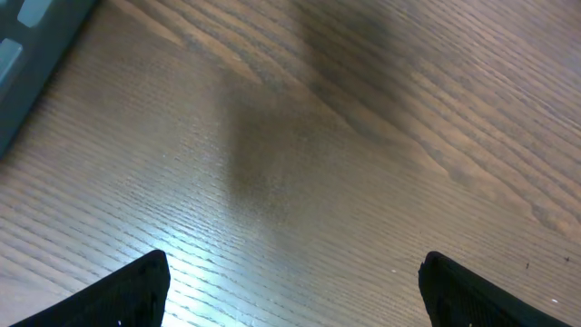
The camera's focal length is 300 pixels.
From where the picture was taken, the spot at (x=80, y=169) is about 7.6 in away.
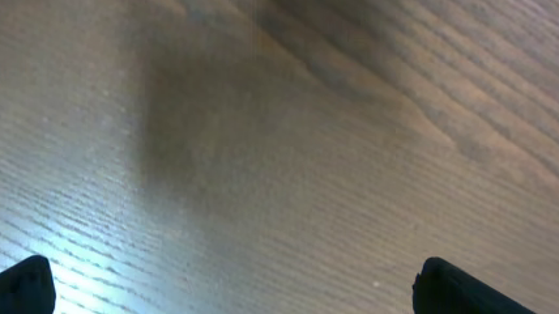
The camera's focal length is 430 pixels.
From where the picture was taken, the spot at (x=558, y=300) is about 10.3 in away.
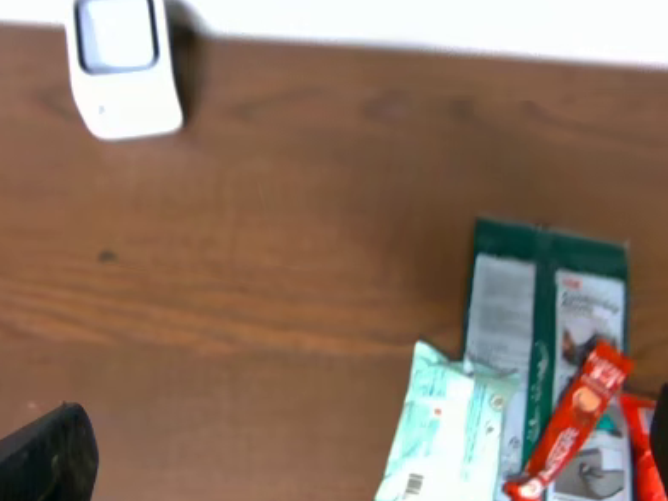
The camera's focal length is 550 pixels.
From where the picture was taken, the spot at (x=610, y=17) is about 21.1 in away.
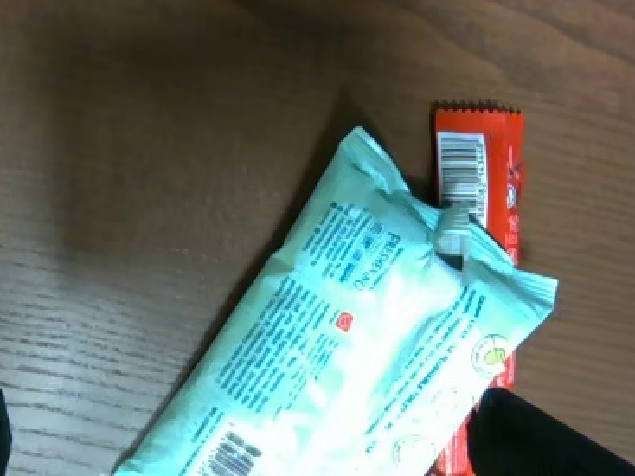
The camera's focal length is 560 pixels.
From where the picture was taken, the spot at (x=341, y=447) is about 6.8 in away.
